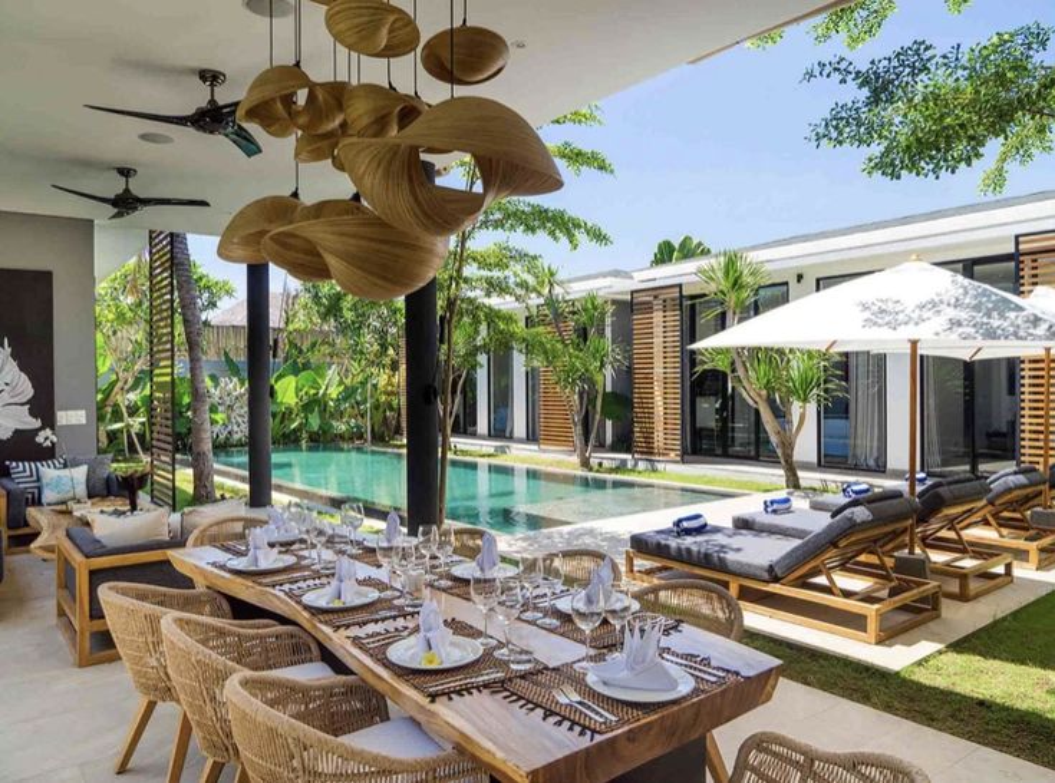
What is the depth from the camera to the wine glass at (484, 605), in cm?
251.6
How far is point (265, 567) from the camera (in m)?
3.52
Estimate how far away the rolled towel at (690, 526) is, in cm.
611.7
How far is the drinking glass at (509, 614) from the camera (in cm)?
247.7
